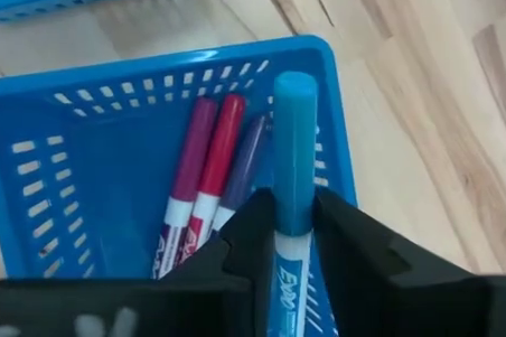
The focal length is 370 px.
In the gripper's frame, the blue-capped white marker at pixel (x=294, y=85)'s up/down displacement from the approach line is 0.038 m up.
